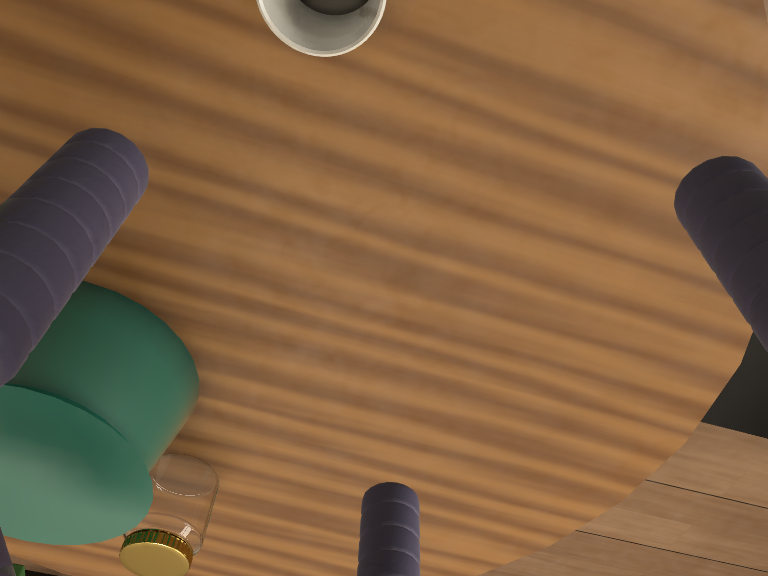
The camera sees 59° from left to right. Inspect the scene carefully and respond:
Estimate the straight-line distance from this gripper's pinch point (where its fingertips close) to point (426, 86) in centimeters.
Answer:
49.0

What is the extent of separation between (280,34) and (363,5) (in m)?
0.100

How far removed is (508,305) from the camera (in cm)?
72.6

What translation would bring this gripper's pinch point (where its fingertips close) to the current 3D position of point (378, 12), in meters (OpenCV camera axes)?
(-0.007, -0.193, 0.332)

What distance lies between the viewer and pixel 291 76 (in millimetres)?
583

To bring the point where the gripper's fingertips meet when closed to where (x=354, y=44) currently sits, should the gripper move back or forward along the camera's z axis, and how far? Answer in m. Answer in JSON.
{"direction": "forward", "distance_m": 0.345}

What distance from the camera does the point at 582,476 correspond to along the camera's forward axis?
89.6 centimetres

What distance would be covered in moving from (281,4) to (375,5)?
0.231 ft

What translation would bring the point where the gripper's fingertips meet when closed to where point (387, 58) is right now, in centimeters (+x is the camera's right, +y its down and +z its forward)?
(-0.1, -19.9, 44.1)

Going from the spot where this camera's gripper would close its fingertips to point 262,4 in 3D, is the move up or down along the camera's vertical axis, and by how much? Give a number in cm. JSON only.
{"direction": "up", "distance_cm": 19.9}

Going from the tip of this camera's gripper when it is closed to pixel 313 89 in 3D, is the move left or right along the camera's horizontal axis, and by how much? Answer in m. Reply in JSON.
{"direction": "left", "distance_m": 0.065}

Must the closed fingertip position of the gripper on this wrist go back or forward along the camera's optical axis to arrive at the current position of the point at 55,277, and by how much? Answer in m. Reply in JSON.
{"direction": "back", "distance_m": 0.047}

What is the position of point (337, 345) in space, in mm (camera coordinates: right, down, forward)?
(-53, 66, 770)

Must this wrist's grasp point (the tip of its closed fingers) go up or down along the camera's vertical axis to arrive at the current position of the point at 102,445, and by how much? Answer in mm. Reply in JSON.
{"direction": "down", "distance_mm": 150}

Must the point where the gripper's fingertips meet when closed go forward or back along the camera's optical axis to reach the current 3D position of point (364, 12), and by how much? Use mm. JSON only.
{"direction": "forward", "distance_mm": 389}

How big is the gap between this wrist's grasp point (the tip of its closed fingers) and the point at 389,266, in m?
0.571

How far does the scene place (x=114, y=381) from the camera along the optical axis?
68.7 cm

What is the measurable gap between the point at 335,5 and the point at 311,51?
86mm

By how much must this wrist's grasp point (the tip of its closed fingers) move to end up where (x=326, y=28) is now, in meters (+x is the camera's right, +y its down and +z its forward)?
(-0.048, -0.204, 0.389)

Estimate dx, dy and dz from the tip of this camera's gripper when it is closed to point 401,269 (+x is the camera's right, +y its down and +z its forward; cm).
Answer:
(1.5, -2.3, 57.3)
